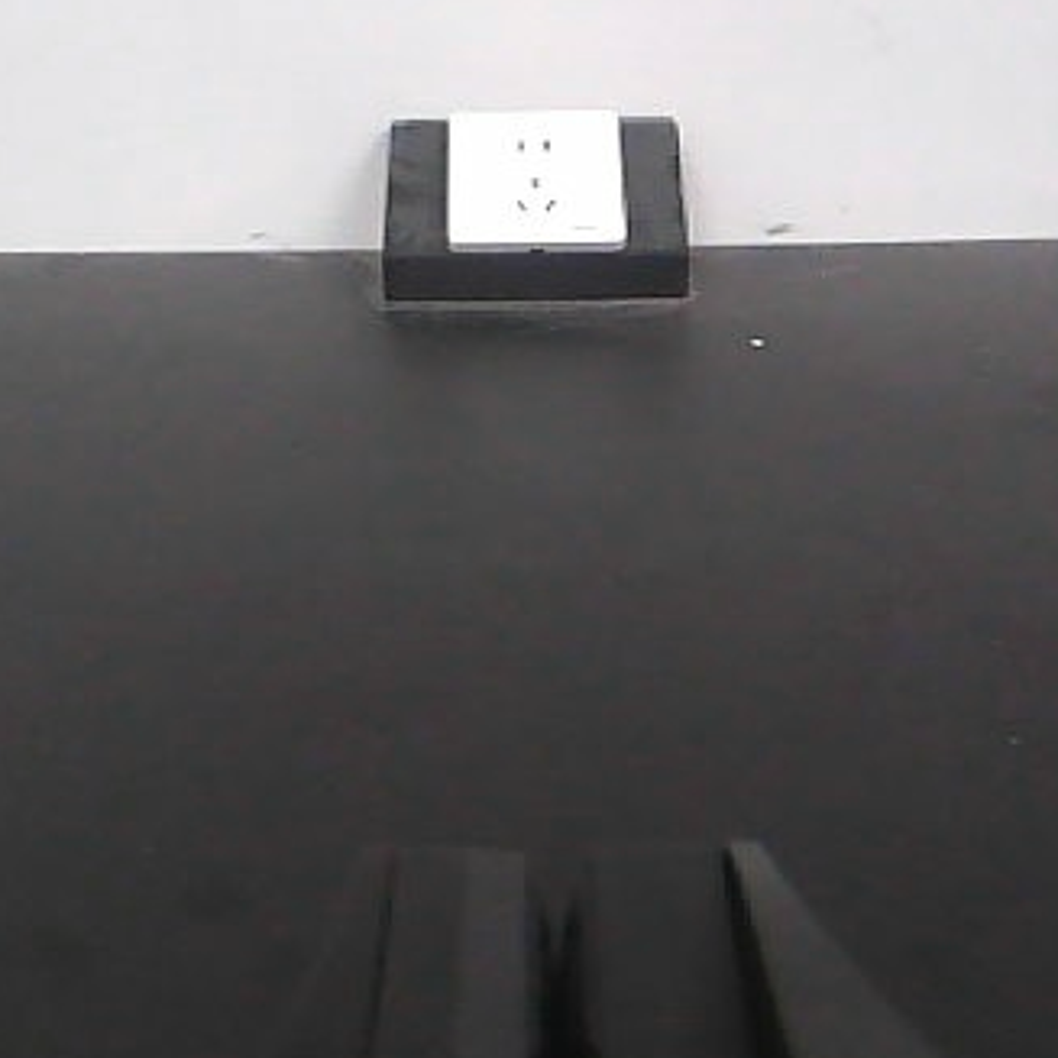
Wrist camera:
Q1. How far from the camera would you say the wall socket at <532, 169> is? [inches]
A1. 30.8

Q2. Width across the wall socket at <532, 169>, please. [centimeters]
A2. 8.5

